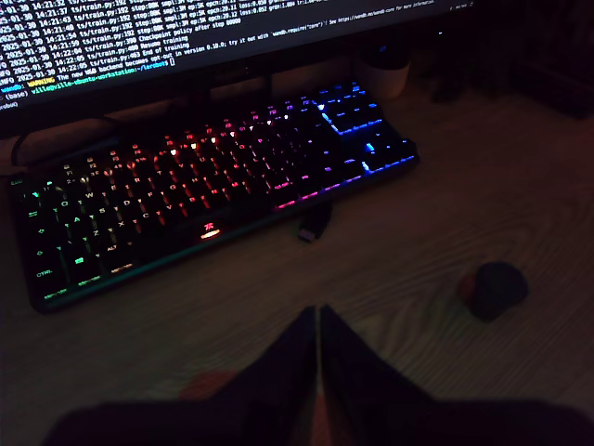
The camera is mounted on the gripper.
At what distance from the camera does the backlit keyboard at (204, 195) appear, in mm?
356 mm
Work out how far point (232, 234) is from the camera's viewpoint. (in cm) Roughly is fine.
34 cm
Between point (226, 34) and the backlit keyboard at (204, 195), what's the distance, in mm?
128 mm
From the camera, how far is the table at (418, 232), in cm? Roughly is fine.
38 cm
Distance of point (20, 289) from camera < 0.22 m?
no
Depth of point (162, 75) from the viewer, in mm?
326 mm
